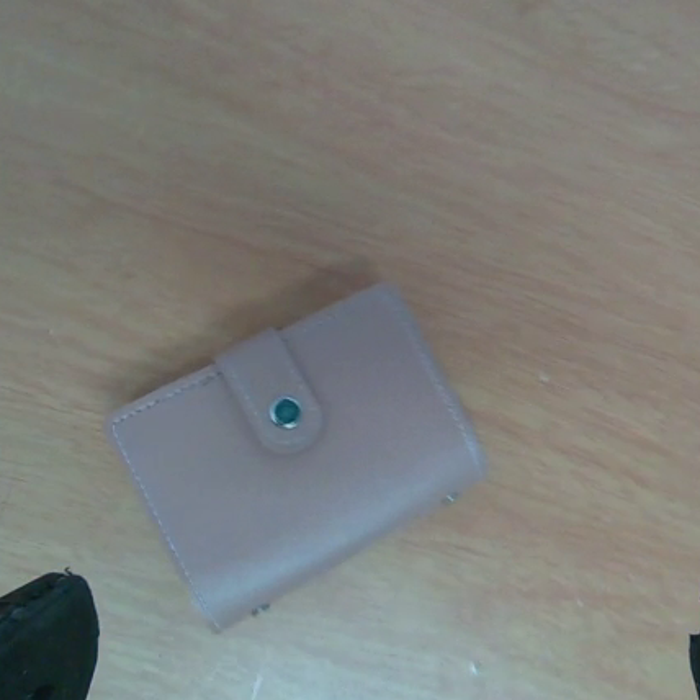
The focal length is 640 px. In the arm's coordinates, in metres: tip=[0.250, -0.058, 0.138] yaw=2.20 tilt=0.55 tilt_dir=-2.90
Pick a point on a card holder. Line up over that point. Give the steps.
Card holder: pixel (323, 434)
Spot straight below the gripper: (316, 509)
Gap right in the picture ~ 0.002 m
Gap up in the picture ~ 0.025 m
Picture right, in the arm's axes = (cos(yaw), sin(yaw)) = (cos(2.20), sin(2.20)) = (-0.589, 0.808)
Picture up, in the arm's axes = (-sin(yaw), cos(yaw)) = (-0.808, -0.589)
Move = gap right * picture right + gap up * picture up = 0.002 * (-0.589, 0.808) + 0.025 * (-0.808, -0.589) = (-0.021, -0.013) m
Target = tip + move = (0.250, -0.058) + (-0.021, -0.013) = (0.229, -0.071) m
Length of the move = sqrt((-0.021)**2 + (-0.013)**2) = 0.025 m
Lined up before the move (within 0.02 m)? 0.025 >= 0.02, so no
